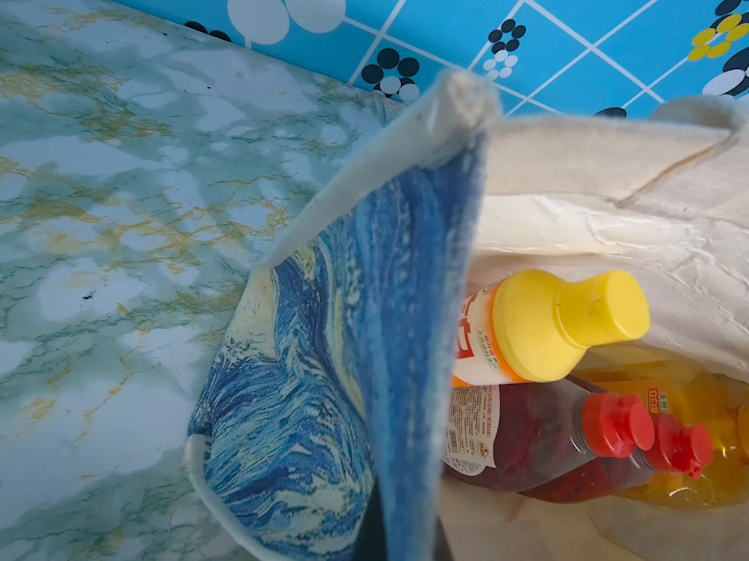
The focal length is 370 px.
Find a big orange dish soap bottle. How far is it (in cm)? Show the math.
Location: (534, 319)
Opposite edges: (546, 271), (553, 380)
Size in the image = sqrt((553 - 546)^2 + (380 - 271)^2) = 109 px
Actual size: about 5.2 cm
Depth = focal length * actual size / size in the image = 370 * 5.2 / 109 = 17.7 cm
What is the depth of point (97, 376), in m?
0.246
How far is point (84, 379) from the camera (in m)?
0.242
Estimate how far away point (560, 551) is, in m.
0.317
